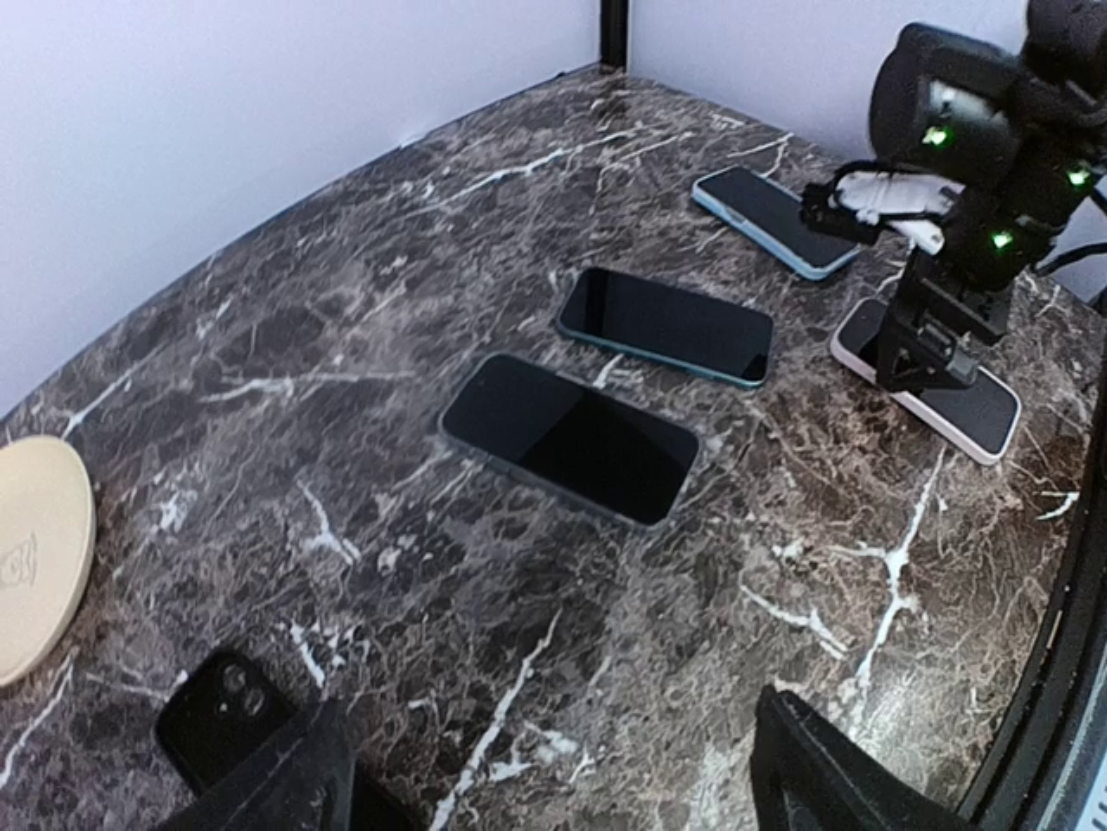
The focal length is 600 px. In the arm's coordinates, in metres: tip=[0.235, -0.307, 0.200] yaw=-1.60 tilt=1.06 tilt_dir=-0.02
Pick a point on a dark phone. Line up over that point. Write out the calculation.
Dark phone: at (678, 328)
Going straight down, the gripper lands at: (557, 776)
Offset right in the picture: about 0.088 m
Offset up in the picture: about 0.275 m
Picture right, in the arm's axes = (cos(yaw), sin(yaw)) = (cos(-1.60), sin(-1.60)) = (-0.029, -1.000)
Picture up, in the arm's axes = (-sin(yaw), cos(yaw)) = (1.000, -0.029)
Move = offset right * picture right + offset up * picture up = 0.088 * (-0.029, -1.000) + 0.275 * (1.000, -0.029) = (0.272, -0.096) m
Target = tip + move = (0.235, -0.307) + (0.272, -0.096) = (0.507, -0.403) m
Length of the move = sqrt(0.272^2 + (-0.096)^2) = 0.288 m
Lined up to begin with (within 0.02 m)? 0.288 >= 0.02, so no
